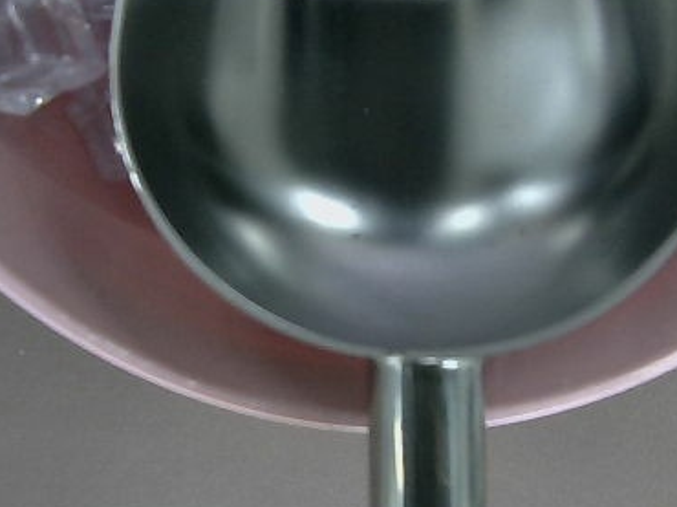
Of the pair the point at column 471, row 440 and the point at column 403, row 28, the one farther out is the point at column 403, row 28.
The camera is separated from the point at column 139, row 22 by 5.5 in.
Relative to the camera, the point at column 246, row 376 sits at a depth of 5.9 in.
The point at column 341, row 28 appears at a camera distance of 5.5 in.
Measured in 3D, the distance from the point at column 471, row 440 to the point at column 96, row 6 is 4.2 in.
